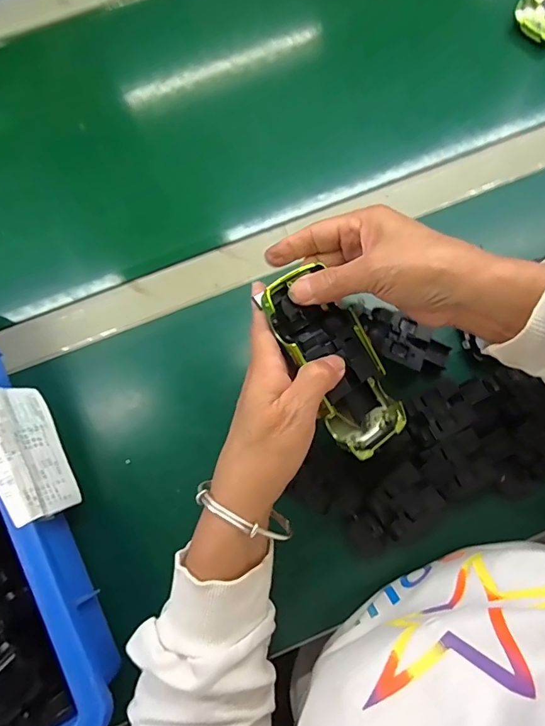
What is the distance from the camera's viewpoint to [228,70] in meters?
0.485

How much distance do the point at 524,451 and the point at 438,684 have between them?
0.664 feet

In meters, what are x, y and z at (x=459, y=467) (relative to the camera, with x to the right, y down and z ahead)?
(0.151, 0.084, 0.354)

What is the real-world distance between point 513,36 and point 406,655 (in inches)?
23.34

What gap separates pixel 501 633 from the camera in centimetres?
22.3

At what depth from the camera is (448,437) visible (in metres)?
0.359

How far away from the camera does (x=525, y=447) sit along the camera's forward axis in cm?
35.6

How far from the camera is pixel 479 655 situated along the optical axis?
22.5cm

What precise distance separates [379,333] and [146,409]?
0.214m

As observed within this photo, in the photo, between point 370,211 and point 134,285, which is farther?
point 134,285

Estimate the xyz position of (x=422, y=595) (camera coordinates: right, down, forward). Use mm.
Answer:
(106, 163, 310)

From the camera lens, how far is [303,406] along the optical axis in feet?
0.878

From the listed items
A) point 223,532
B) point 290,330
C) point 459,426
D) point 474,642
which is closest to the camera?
point 474,642

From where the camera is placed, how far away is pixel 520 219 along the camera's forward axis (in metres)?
0.414

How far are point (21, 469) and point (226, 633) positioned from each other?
7.22 inches

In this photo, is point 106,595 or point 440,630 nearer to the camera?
point 440,630

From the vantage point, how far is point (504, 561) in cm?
27.5

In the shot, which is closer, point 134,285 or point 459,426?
point 459,426

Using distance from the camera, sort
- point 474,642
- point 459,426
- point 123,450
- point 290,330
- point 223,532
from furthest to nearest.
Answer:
1. point 123,450
2. point 459,426
3. point 290,330
4. point 223,532
5. point 474,642

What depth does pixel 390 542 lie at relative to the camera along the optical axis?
1.185ft

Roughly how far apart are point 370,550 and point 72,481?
24.5 cm

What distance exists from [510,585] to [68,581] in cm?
29.5

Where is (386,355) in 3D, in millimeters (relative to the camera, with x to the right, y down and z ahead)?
(97, -6, 380)
